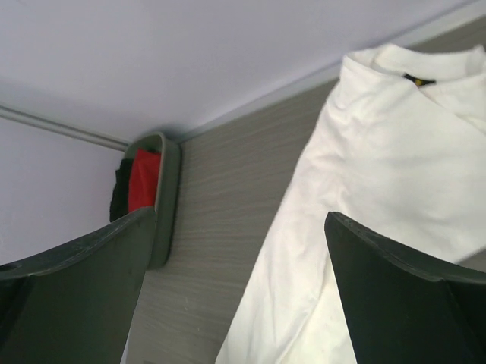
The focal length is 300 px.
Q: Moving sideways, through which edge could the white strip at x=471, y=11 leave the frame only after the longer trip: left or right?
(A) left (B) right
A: (A) left
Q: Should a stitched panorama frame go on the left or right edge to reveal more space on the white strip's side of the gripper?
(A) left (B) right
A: (B) right
